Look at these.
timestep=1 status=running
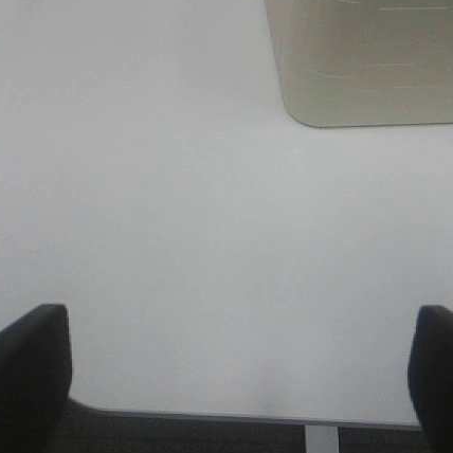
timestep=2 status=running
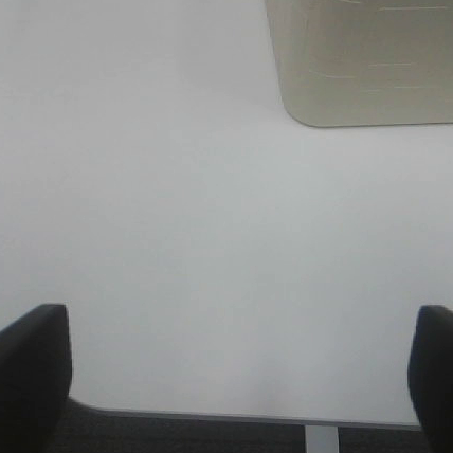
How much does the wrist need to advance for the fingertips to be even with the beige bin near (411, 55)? Approx. 28.4cm.
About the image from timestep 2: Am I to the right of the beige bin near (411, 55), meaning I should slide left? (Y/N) N.
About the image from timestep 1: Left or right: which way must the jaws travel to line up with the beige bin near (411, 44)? Right.
